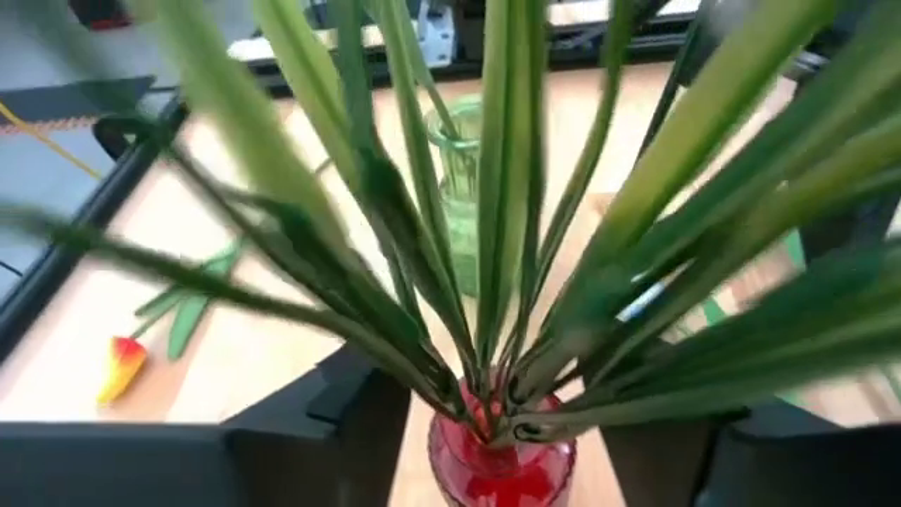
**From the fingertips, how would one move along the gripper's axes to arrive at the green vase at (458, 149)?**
Shift 8 mm to the left, 26 mm up and 154 mm forward.

